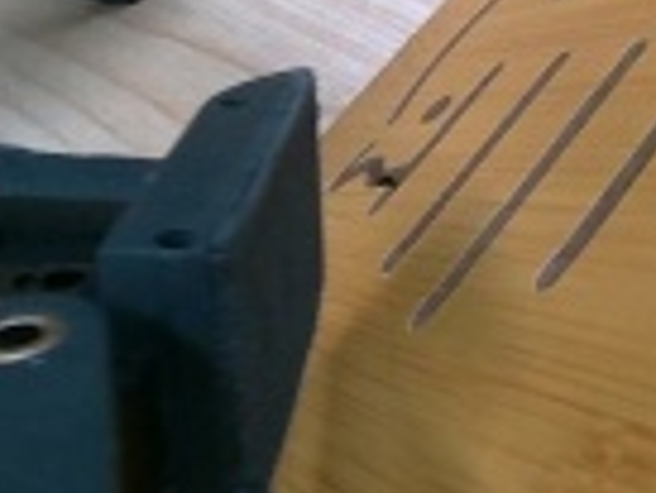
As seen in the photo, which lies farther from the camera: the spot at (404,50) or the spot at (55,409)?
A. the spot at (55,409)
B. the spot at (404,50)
B
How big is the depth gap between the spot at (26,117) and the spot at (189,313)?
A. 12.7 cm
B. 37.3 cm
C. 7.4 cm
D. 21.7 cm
A
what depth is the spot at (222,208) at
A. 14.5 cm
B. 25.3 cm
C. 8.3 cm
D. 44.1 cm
C
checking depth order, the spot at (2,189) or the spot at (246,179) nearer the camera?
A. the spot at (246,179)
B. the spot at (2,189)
A
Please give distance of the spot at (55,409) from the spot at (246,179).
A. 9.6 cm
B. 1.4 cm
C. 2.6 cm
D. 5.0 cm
C
